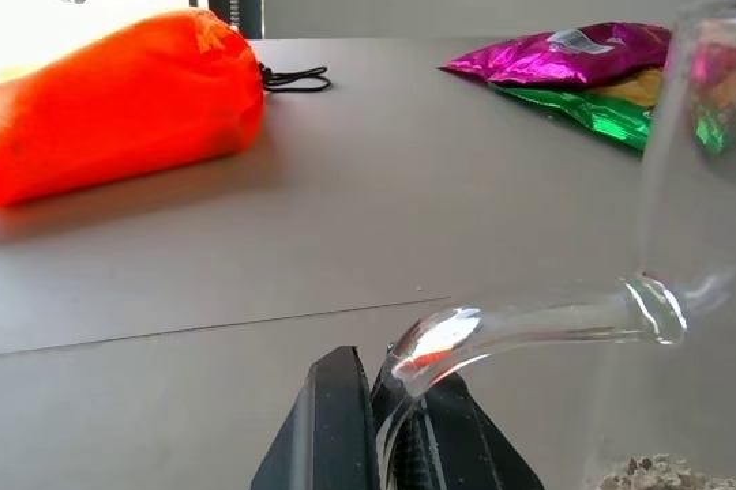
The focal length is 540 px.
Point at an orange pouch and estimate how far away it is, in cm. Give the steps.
Location: (164, 94)
Edges: (88, 45), (118, 177)
Size in the image = √((118 − 88)² + (177 − 45)²) = 135 px
True size ≈ 6.6 cm
Depth = focal length × true size ÷ size in the image = 540 × 6.6 ÷ 135 = 26.4 cm
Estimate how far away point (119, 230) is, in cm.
25.6
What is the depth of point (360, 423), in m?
0.069
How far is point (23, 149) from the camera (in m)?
0.245
